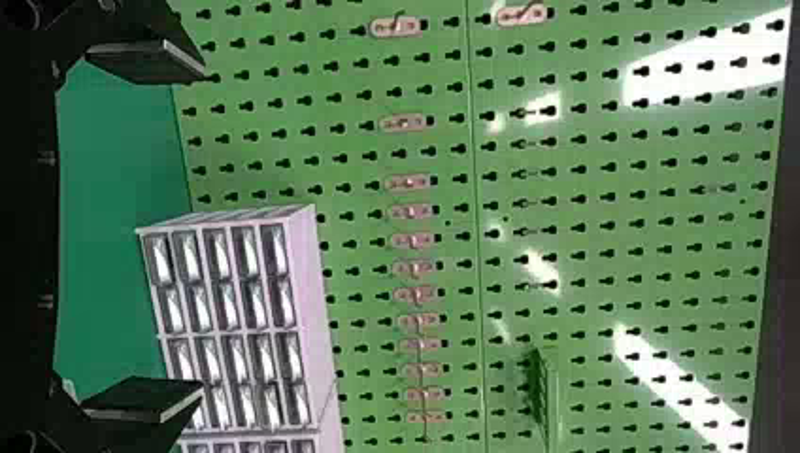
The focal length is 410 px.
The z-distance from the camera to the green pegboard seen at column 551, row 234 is 707 millimetres.
